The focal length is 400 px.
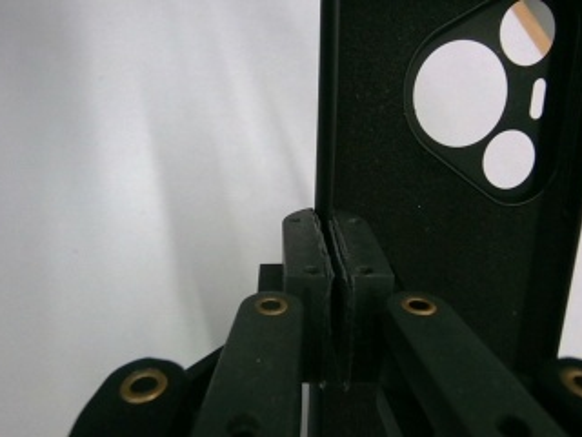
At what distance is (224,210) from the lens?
0.189 meters

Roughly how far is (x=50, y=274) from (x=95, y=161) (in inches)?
2.14

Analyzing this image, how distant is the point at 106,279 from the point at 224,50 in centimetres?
15.5

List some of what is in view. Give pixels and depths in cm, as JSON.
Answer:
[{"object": "case", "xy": [451, 208], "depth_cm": 9.9}]

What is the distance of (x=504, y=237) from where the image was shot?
101 mm

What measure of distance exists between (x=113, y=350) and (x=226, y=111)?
0.436 ft

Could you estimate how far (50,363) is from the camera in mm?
135

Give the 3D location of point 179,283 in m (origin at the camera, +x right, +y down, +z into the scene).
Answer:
(-0.047, 0.027, 0.165)

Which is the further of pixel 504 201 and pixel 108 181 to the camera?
pixel 108 181

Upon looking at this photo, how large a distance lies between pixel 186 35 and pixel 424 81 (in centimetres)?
18.2

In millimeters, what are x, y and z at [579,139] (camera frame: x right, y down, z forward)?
(73, -20, 100)

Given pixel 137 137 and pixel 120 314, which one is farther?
pixel 137 137

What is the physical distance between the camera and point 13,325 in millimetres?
136

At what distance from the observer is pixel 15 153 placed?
0.163m

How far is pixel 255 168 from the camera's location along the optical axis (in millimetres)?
207

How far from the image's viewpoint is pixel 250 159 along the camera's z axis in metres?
0.208

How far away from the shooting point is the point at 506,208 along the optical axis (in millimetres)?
101

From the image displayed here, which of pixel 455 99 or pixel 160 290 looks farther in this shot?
pixel 455 99
